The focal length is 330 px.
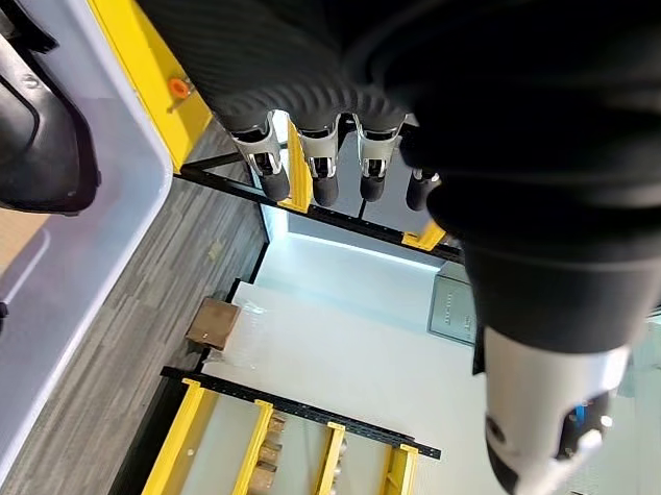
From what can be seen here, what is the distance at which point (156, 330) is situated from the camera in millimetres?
1428

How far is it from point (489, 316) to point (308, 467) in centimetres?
195.8

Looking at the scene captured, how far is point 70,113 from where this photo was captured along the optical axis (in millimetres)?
337

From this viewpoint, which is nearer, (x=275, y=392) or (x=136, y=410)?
(x=136, y=410)

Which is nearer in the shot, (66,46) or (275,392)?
(66,46)

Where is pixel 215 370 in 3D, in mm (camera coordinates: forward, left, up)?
(1880, 664, -714)

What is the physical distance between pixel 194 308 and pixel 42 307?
4.887ft

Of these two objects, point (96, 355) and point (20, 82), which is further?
point (96, 355)

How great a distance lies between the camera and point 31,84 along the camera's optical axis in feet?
1.009

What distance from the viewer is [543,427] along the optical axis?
2.36 inches

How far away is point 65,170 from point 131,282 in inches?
38.95

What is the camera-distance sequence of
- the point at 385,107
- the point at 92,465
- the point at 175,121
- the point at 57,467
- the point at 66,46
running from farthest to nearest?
the point at 92,465, the point at 57,467, the point at 175,121, the point at 66,46, the point at 385,107

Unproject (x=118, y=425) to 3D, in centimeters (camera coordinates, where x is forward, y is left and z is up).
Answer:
(129.0, 84.0, -70.9)

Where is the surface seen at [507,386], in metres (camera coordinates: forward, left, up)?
(0.063, -0.035, -0.028)

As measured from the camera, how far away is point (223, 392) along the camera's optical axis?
5.221 feet

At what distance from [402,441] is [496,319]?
180.7cm

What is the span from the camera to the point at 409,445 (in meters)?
1.553

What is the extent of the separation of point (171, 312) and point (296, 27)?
5.437ft

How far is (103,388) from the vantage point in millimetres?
1166

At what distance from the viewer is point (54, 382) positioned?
0.316 m

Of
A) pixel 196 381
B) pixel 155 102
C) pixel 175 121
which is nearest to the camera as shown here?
pixel 155 102

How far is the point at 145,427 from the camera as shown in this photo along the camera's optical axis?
1493 millimetres

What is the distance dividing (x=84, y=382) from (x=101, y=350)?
0.107 metres
